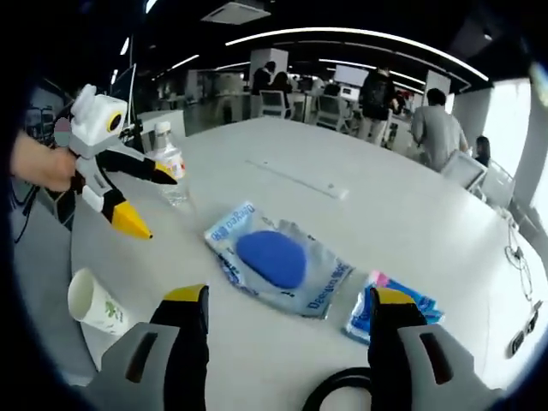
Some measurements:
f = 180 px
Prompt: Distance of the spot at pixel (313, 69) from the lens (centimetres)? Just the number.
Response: 280.3

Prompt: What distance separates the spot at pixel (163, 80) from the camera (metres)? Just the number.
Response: 2.795

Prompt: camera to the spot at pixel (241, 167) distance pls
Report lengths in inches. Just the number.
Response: 18.9

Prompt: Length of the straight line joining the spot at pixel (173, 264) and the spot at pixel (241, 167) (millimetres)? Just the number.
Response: 323

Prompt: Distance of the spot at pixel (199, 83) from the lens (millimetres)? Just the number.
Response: 3528

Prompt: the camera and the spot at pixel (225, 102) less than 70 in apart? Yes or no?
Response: No.

